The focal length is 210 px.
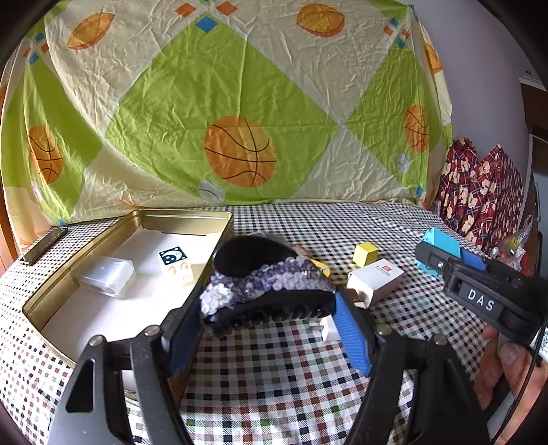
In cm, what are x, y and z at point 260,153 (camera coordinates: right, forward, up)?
(-1.5, 42.4, 17.1)

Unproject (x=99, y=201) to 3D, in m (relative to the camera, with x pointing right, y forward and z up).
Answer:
(-0.401, 0.377, 0.079)

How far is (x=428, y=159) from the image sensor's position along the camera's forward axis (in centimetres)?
51.2

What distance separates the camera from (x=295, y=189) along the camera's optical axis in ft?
1.608

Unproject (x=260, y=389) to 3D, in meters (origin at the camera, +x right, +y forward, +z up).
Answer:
(-0.006, 0.133, -0.123)

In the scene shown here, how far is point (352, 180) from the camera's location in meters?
0.510

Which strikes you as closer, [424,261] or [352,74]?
[424,261]

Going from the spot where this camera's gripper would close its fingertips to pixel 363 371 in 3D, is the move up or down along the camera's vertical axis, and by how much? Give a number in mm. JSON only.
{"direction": "down", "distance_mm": 17}

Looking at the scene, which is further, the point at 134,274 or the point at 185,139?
the point at 185,139

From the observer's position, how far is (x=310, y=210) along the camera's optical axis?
0.486 m

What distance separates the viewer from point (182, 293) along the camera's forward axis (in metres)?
0.222

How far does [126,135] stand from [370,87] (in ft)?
1.949

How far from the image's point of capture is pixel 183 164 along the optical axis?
398mm

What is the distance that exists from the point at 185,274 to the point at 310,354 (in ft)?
0.543

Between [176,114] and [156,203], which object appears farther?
[156,203]

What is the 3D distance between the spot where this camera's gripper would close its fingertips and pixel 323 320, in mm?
97

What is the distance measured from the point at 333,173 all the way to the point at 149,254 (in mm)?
442

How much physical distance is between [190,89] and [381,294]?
47.2 centimetres

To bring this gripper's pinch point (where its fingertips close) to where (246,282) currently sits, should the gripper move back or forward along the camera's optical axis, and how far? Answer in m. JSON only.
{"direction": "back", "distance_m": 0.028}

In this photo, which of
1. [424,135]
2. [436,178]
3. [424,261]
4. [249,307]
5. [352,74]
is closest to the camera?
[249,307]

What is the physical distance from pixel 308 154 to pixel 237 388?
45.6 centimetres

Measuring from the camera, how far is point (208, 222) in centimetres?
33.4

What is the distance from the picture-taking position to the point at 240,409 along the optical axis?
4.54 inches

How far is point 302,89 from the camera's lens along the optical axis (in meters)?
0.375

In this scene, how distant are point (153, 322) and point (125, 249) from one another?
0.175 m

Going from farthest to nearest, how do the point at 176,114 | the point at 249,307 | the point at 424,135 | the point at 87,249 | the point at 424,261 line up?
the point at 424,135, the point at 176,114, the point at 87,249, the point at 424,261, the point at 249,307

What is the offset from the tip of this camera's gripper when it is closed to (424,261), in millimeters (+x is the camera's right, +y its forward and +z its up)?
(138, 14, 10)
